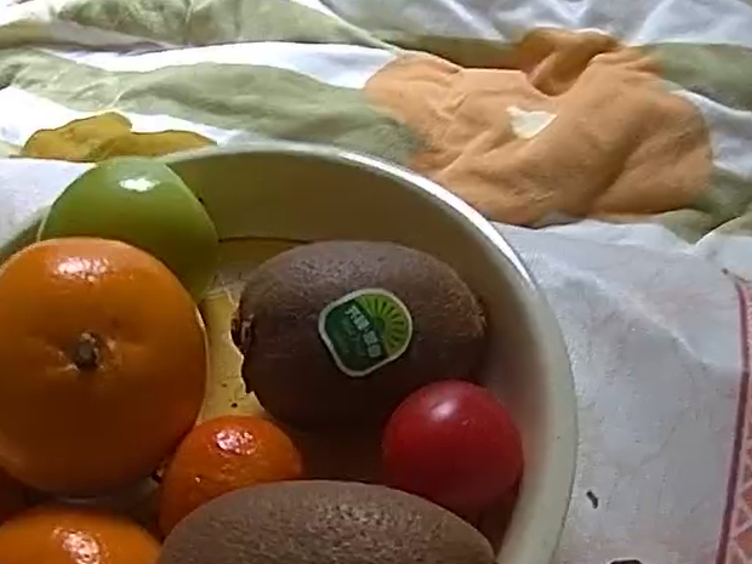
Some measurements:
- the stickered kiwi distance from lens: 16.9 centimeters
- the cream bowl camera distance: 16.5 centimeters
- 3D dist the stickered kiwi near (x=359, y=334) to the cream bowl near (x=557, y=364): 4.7 centimeters
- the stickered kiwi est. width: 6.2 centimeters
